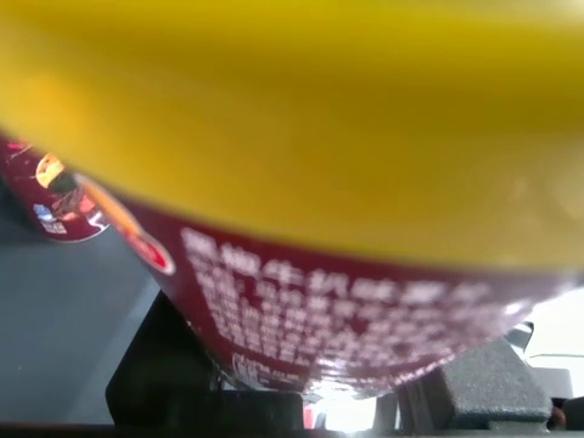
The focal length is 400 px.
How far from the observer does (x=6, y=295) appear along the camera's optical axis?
29.3 cm

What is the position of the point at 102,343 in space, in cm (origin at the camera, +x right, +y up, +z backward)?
(-13.7, -9.0, -28.3)

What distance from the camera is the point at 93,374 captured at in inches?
10.60

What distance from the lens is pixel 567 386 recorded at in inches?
17.29

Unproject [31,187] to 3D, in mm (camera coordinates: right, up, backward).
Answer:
(-186, 22, -277)

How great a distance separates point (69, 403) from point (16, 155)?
0.544ft

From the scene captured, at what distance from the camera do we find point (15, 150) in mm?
245

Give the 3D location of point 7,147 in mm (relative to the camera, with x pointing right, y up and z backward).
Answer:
(-177, 45, -242)

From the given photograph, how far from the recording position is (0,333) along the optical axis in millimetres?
274

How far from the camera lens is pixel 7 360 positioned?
0.264 meters

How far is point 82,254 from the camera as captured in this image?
329mm

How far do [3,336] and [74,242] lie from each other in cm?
9.1

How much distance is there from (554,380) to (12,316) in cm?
52.2

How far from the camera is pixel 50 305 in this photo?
0.294 m

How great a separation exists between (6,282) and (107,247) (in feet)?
0.255

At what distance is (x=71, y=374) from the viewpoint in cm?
26.7
